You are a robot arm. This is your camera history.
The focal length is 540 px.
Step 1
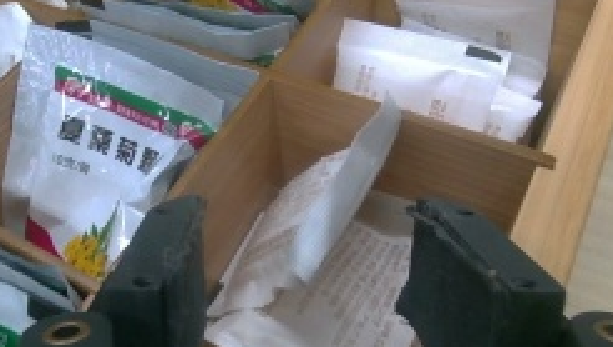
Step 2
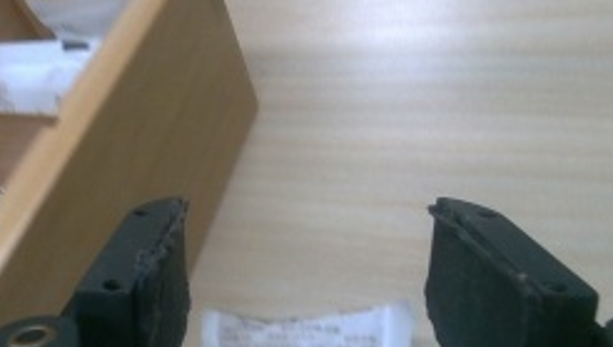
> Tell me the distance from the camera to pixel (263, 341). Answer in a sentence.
The depth of pixel (263, 341) is 16.1 centimeters.
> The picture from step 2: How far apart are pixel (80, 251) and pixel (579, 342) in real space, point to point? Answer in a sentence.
From pixel (80, 251) to pixel (579, 342) it is 10.7 centimeters.
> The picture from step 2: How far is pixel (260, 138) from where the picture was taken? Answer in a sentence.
The distance from the camera to pixel (260, 138) is 22.0 centimeters.
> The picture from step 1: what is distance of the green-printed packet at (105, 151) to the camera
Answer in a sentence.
The distance between the lens and the green-printed packet at (105, 151) is 15.0 centimeters.
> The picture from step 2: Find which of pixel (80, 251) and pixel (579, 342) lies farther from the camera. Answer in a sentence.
Of pixel (80, 251) and pixel (579, 342), the one farther from the camera is pixel (80, 251).
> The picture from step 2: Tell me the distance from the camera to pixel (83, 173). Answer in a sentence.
The photo places pixel (83, 173) at a depth of 12.7 centimeters.
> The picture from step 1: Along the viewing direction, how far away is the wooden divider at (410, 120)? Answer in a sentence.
The camera is separated from the wooden divider at (410, 120) by 13.2 centimeters.
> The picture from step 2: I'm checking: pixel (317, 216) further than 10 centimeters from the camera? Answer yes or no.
Yes.
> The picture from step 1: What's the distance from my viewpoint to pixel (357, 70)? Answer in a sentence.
The range from the camera to pixel (357, 70) is 17.2 centimeters.
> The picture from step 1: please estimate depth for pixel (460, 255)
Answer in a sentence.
Pixel (460, 255) is at a depth of 8.0 centimeters.
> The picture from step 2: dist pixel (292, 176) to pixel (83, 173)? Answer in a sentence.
The Euclidean distance from pixel (292, 176) to pixel (83, 173) measures 9.2 centimeters.
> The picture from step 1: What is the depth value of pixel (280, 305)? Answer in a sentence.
The depth of pixel (280, 305) is 13.0 centimeters.
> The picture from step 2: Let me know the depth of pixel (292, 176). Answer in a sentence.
The estimated depth of pixel (292, 176) from the camera is 20.5 centimeters.
